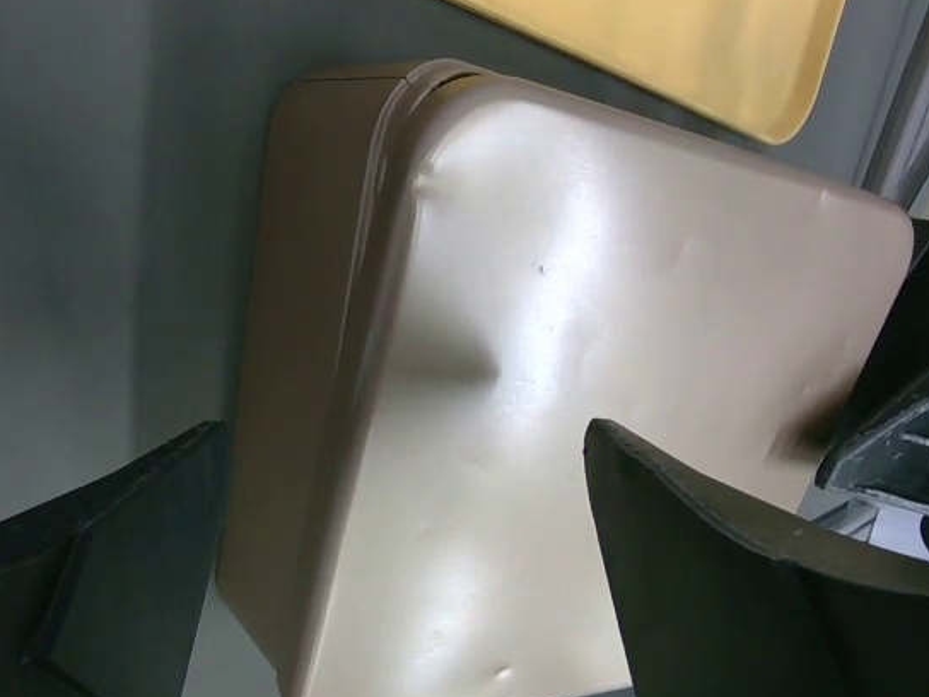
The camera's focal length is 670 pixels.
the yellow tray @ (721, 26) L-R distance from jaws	14 centimetres to the right.
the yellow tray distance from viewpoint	30 centimetres.
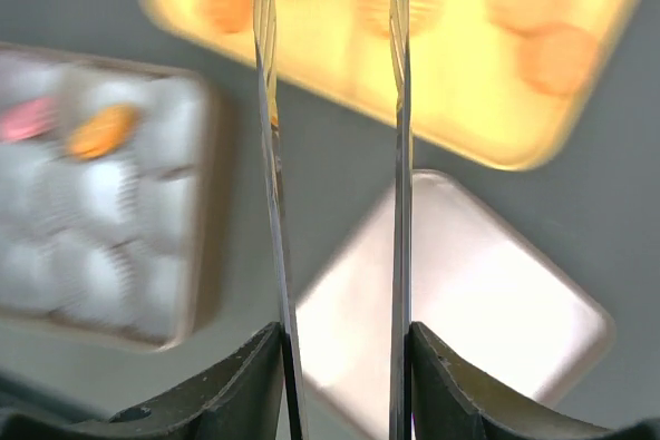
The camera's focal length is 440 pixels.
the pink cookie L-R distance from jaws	23 centimetres to the left.
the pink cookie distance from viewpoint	31 centimetres.
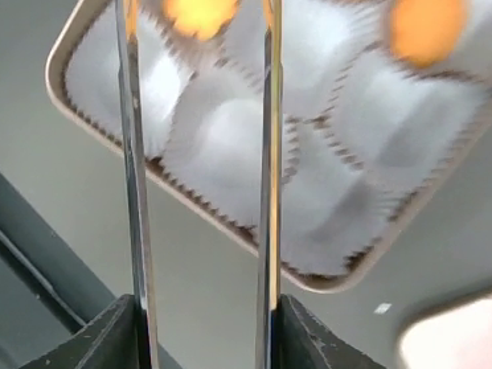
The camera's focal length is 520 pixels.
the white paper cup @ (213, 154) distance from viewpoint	29 centimetres.
